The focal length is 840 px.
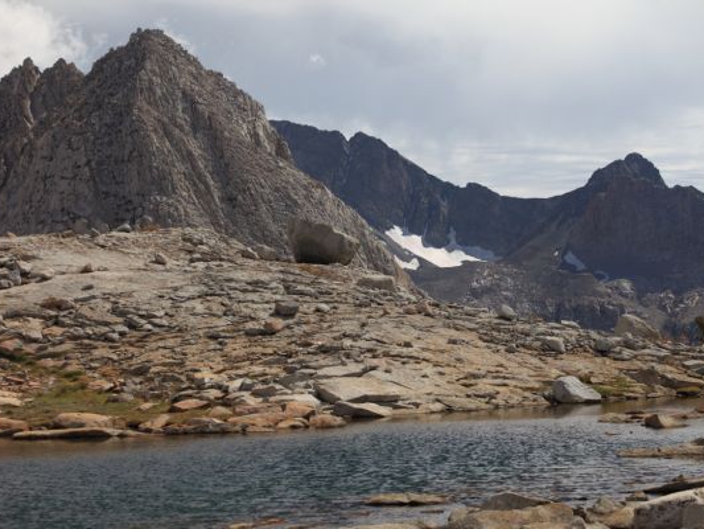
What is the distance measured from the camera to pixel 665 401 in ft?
222

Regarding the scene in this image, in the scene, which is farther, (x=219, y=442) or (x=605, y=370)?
(x=605, y=370)

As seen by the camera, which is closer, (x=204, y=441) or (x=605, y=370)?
(x=204, y=441)

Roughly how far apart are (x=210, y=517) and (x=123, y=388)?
3171 cm

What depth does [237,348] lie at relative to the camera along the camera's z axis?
6829cm

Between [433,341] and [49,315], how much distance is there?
33.0 m

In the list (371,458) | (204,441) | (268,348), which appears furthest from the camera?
(268,348)

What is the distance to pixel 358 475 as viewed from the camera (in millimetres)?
37155

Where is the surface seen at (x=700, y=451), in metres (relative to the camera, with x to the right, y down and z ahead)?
(16.24, 8.71, 39.03)

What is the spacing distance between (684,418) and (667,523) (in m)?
34.4

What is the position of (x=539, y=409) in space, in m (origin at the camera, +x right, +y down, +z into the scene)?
(13.93, 10.75, 62.32)

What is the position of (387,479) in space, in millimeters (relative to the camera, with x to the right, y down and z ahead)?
(1532, 9222, 36056)

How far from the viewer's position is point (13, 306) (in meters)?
71.7

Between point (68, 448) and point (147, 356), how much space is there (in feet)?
62.8

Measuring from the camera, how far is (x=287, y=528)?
27.7 m

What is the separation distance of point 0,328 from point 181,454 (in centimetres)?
3050

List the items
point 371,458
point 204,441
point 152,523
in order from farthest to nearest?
point 204,441
point 371,458
point 152,523

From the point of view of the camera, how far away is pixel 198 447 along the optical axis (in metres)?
45.9

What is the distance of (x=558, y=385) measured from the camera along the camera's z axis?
65.9m

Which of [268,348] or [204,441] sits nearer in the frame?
[204,441]

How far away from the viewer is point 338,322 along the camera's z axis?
7550cm

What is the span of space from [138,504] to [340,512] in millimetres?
8355

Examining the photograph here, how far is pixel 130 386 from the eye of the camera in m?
59.8
